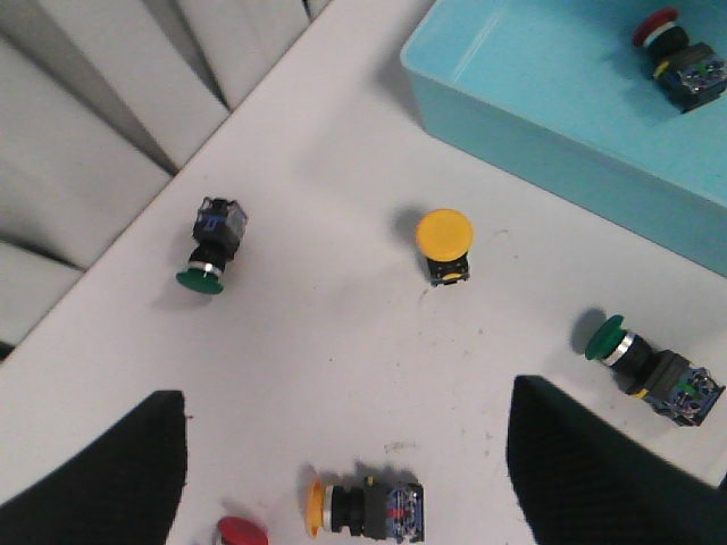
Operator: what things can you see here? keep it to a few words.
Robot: push buttons, a bin, gripper fingers
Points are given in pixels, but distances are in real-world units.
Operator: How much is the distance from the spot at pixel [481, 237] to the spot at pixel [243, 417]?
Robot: 9 inches.
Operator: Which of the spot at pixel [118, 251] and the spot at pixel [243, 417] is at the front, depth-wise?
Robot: The spot at pixel [243, 417].
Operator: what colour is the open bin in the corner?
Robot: the bin is light blue.
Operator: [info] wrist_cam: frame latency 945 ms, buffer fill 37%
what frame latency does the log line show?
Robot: 945 ms
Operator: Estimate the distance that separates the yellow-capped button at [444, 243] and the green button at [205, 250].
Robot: 8 inches.
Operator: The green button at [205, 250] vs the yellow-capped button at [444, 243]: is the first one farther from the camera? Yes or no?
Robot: Yes.
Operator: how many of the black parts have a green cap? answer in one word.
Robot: two
